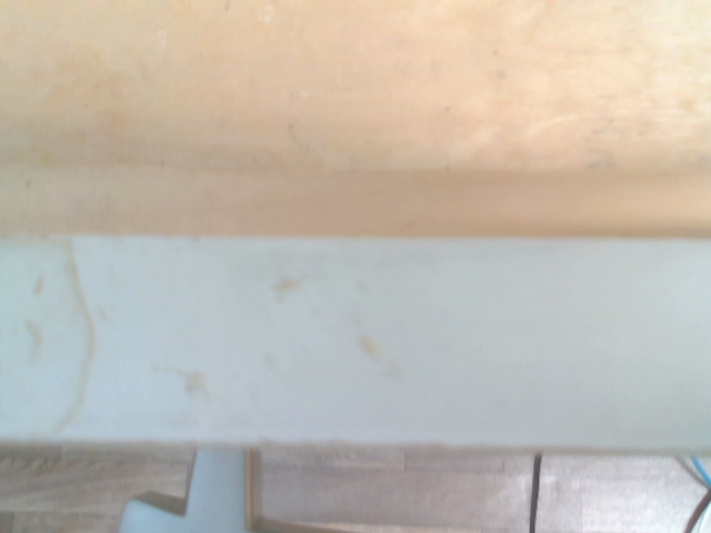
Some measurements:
Could you work out the distance between point [623, 478] and point [423, 493] (cm)? Round it.
Answer: 25 cm.
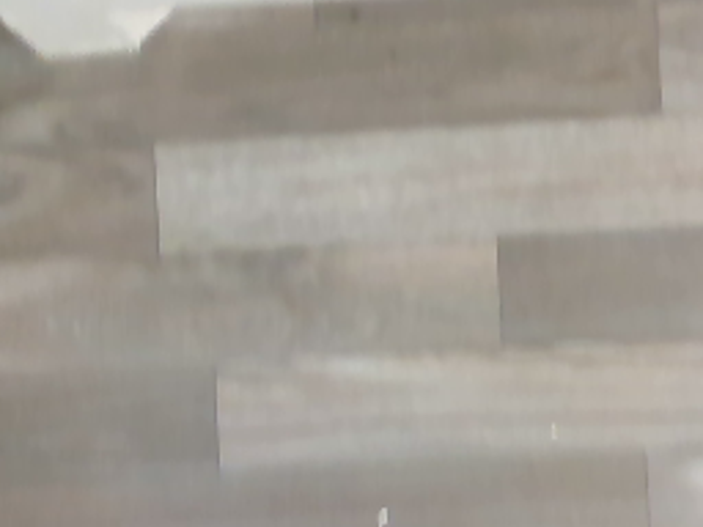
Could you work out the distance between point [64, 303] and point [643, 341] (cm)? Round it.
Answer: 34 cm.
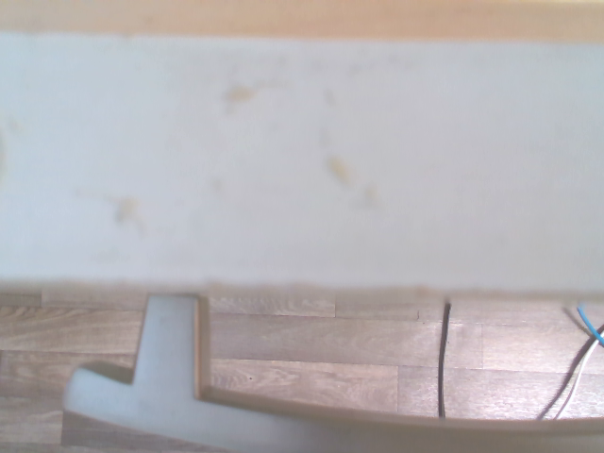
Could you work out the distance between point [484, 323] and point [1, 372] (cm)? Round it.
Answer: 73 cm.
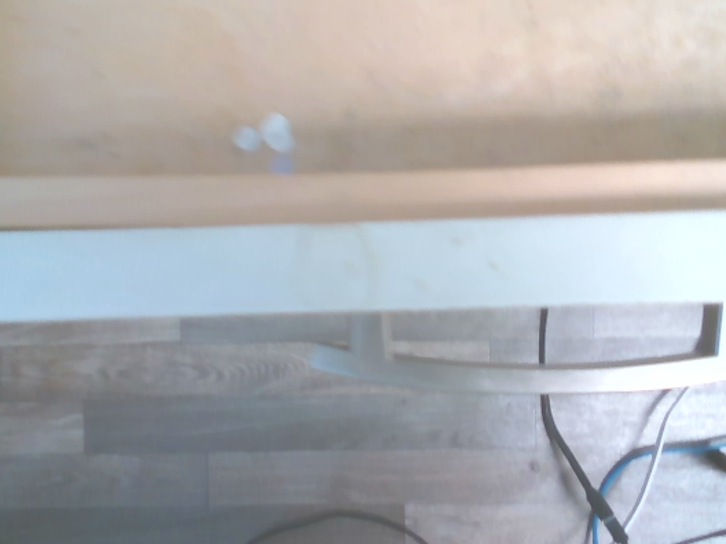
Could you work out the distance between point [348, 33] and point [697, 460] (cm)? Round it.
Answer: 89 cm.
